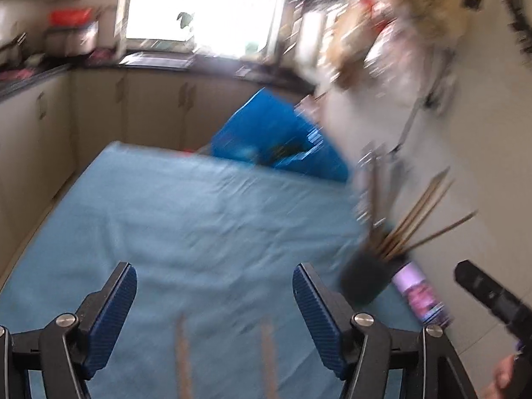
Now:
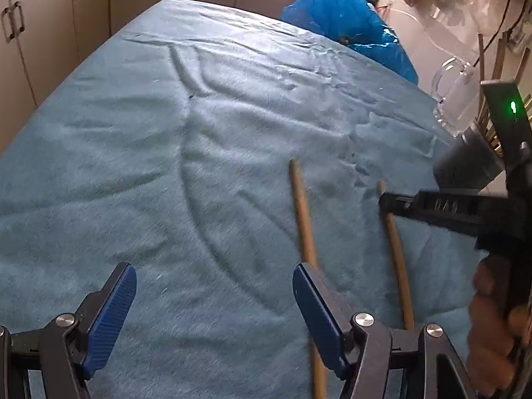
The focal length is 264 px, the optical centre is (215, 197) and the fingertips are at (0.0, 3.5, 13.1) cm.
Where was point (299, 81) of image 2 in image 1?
[202, 235]
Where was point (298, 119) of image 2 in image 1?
[195, 272]
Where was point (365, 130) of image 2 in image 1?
[255, 271]
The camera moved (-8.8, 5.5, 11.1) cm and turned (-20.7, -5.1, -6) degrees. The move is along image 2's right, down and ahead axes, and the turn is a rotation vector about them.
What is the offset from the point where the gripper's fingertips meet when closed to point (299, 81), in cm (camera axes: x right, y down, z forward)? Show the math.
In image 1: (202, 235)
Lens distortion: too large to triangulate
Estimated depth: about 29.7 cm
Right of the camera: about 10.6 cm
Down from the camera: about -14.5 cm
From the fingertips = (right, down, depth) - fingertips = (10.6, -14.5, 29.7) - (0.0, 3.5, 13.1) = (10.6, -18.0, 16.6) cm
Would the fingertips close on that exact spot? no
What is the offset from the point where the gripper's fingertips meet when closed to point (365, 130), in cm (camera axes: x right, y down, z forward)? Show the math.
In image 1: (255, 271)
Lens distortion: too large to triangulate
Estimated depth: about 27.2 cm
Right of the camera: about 18.0 cm
Down from the camera: about -8.0 cm
From the fingertips = (right, down, depth) - fingertips = (18.0, -8.0, 27.2) - (0.0, 3.5, 13.1) = (18.0, -11.5, 14.1) cm
Would the fingertips close on that exact spot? no
